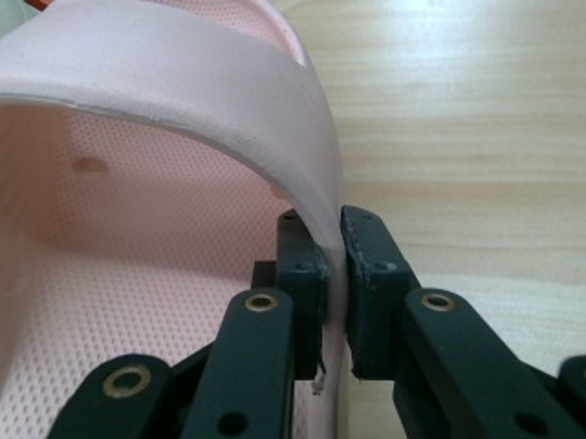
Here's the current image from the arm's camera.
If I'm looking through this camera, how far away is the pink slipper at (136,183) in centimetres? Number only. 17.4
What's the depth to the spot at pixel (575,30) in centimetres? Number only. 21.5
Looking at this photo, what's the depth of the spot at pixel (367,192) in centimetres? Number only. 19.9
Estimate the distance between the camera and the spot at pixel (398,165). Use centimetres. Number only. 20.2
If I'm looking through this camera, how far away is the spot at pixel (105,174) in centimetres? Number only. 17.4
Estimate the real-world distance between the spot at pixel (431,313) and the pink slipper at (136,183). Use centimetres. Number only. 14.4
